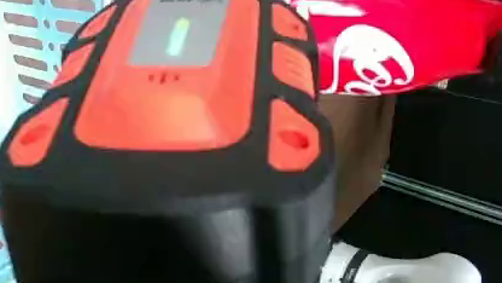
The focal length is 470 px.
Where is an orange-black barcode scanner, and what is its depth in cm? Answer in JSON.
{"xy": [165, 178], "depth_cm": 7.2}
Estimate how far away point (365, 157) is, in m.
1.304
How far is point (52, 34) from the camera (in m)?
0.383
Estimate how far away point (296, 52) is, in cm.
10.4
